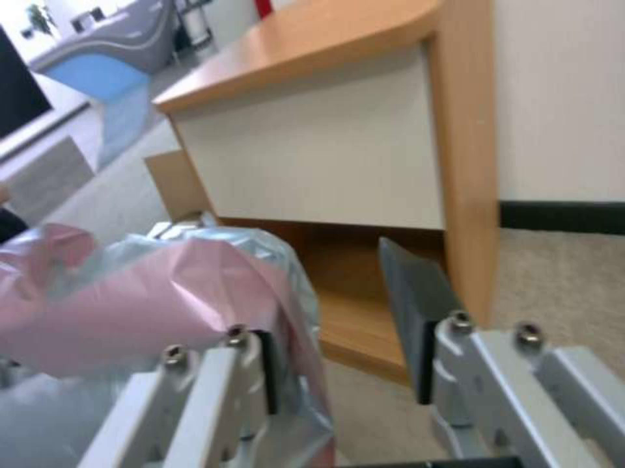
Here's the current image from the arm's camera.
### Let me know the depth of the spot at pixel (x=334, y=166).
0.402 meters

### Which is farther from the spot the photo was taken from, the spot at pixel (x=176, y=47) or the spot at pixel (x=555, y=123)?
the spot at pixel (x=176, y=47)

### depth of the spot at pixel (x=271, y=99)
0.387 meters

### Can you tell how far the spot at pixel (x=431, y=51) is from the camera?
0.273 meters

